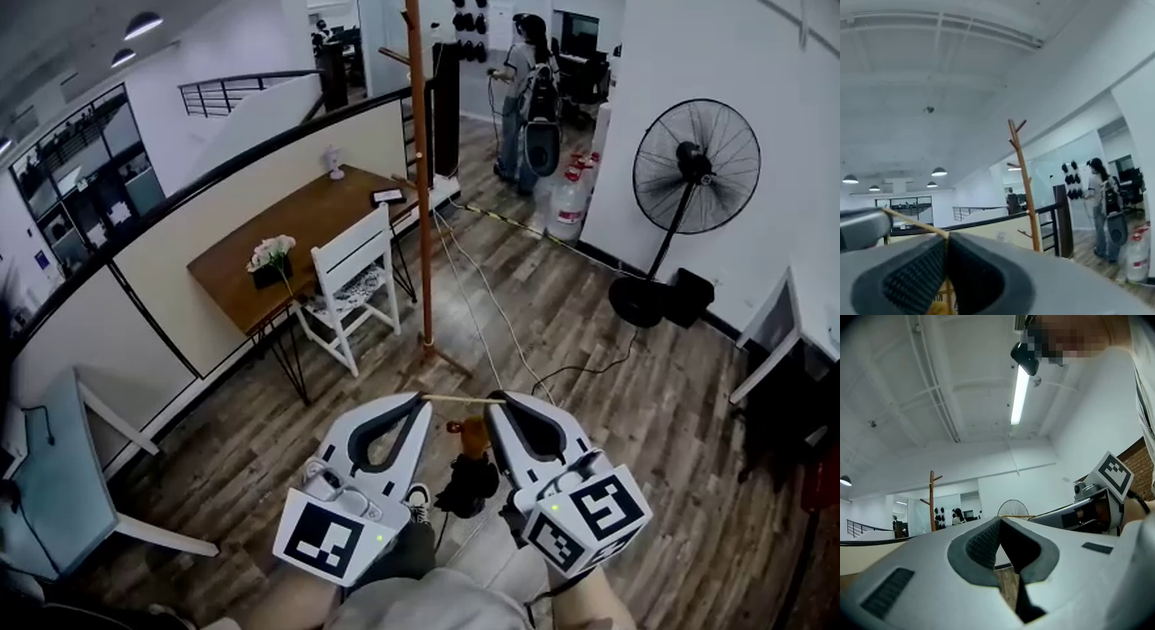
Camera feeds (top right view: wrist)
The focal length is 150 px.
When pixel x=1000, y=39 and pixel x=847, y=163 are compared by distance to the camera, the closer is pixel x=1000, y=39.
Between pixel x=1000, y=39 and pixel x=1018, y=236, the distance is 9.0 feet.
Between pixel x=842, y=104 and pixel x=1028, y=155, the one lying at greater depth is pixel x=1028, y=155.
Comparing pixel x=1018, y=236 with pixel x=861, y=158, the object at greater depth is pixel x=861, y=158.
